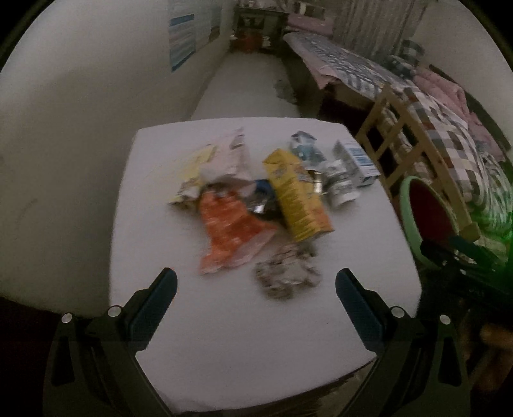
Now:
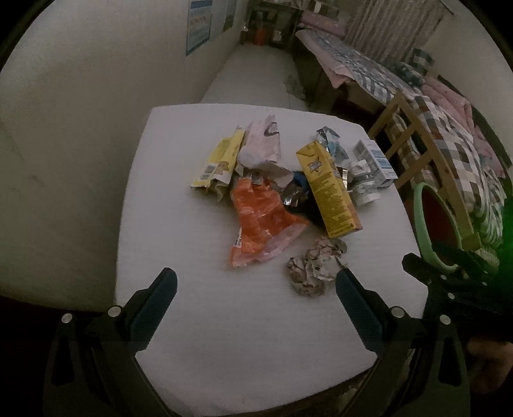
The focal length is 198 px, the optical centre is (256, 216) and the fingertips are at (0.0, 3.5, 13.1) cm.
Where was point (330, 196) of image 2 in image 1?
[292, 201]
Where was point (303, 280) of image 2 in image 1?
[271, 284]
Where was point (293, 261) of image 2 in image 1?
[260, 266]
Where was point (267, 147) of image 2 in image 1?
[229, 160]
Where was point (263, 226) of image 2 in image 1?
[231, 234]
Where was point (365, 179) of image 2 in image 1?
[339, 180]
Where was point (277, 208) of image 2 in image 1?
[243, 217]
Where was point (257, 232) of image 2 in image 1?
[223, 241]
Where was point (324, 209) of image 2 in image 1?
[289, 214]
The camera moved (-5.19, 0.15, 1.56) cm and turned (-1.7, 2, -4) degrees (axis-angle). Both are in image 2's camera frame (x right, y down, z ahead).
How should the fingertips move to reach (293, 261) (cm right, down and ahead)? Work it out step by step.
Same point in image 1: (260, 266)
Lens distortion: small
Without the rotation = (260, 266) rotated by (1.7, -2, 4) degrees = (250, 260)
Disparity in x = 250 - 293 = -43 px
Pixels from centre = 250 - 256 = -6 px
Depth = (focal length * move right - pixels from centre * move ahead) / disparity = (198 * (-5.19) - (-6) * 1.56) / (-43) = (-1027.62 - (-9.36)) / (-43) = -1018.26 / (-43) = 23.7 cm
Right of the camera ~ 4.5 cm
Down from the camera ~ 5.7 cm
Offset = (right, down, depth) - fingertips = (4.5, 5.7, 23.7) - (0.0, 3.5, 13.1) = (4.5, 2.2, 10.6) cm
Between the fingers? no
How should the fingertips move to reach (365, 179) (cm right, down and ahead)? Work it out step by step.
Same point in image 1: (339, 180)
Lens distortion: too large to triangulate
Estimated depth ~ 29.6 cm
Right of the camera ~ 18.5 cm
Down from the camera ~ -6.2 cm
Offset = (right, down, depth) - fingertips = (18.5, -6.2, 29.6) - (0.0, 3.5, 13.1) = (18.5, -9.7, 16.5) cm
Between the fingers? no
